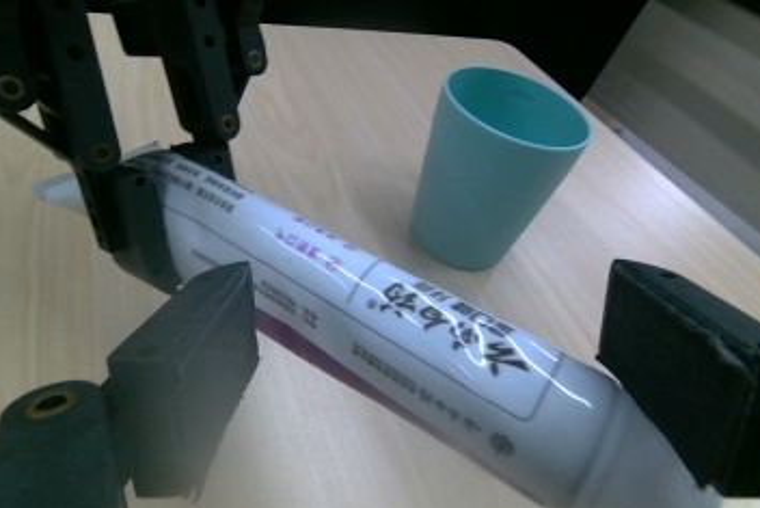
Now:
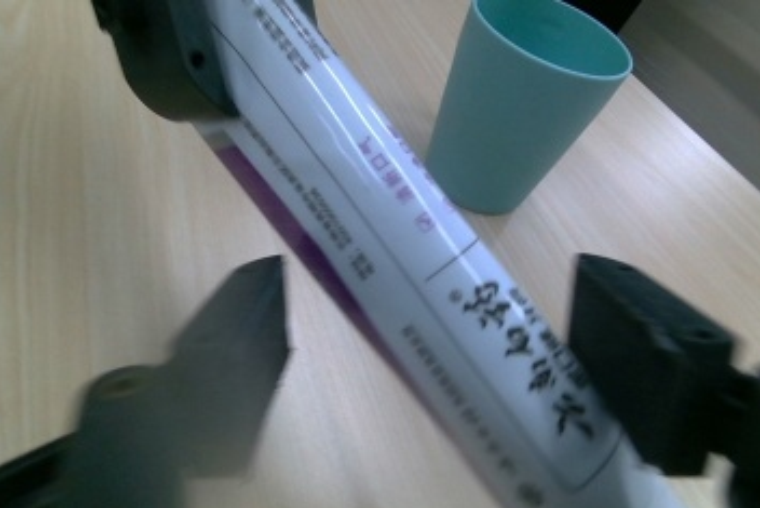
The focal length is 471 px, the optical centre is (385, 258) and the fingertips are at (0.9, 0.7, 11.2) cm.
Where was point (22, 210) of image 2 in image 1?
[34, 289]
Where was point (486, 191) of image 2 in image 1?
[469, 249]
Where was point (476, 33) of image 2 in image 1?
[446, 112]
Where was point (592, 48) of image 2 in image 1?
[556, 119]
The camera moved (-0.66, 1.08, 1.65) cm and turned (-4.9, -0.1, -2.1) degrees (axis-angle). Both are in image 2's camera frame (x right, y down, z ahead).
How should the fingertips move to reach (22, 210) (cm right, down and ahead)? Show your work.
In image 1: (34, 289)
Lens distortion: small
Without the rotation = (34, 289) rotated by (4.9, 0.1, 2.1) degrees = (35, 236)
Disparity in y = 236 - 210 = 26 px
Pixels from centre = 236 - 258 = -22 px
Depth = (focal length * move down - pixels from centre * move ahead) / disparity = (471 * 1.08 - (-22) * 1.65) / 26 = (508.68 - (-36.3)) / 26 = 544.98 / 26 = 21.0 cm
Right of the camera: about -16.4 cm
Down from the camera: about -2.2 cm
Offset = (right, down, depth) - fingertips = (-16.4, -2.2, 21.0) - (0.9, 0.7, 11.2) = (-17.3, -2.9, 9.8) cm
Would the fingertips close on that exact spot? no
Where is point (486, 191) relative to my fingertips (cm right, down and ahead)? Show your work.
In image 1: (469, 249)
Lens distortion: small
Without the rotation = (469, 249) rotated by (4.9, 0.1, 2.1) degrees = (471, 212)
Disparity in y = 212 - 191 = 21 px
Pixels from centre = 212 - 258 = -46 px
Depth = (focal length * move down - pixels from centre * move ahead) / disparity = (471 * 1.08 - (-46) * 1.65) / 21 = (508.68 - (-75.9)) / 21 = 584.58 / 21 = 27.8 cm
Right of the camera = (x - centre x) * depth / focal length = (486 - 385) * 27.8 / 471 = 6.0 cm
Down from the camera = (y - centre y) * depth / focal length = (191 - 258) * 27.8 / 471 = -4.0 cm
Offset = (right, down, depth) - fingertips = (6.0, -4.0, 27.8) - (0.9, 0.7, 11.2) = (5.1, -4.7, 16.6) cm
Would the fingertips close on that exact spot? no
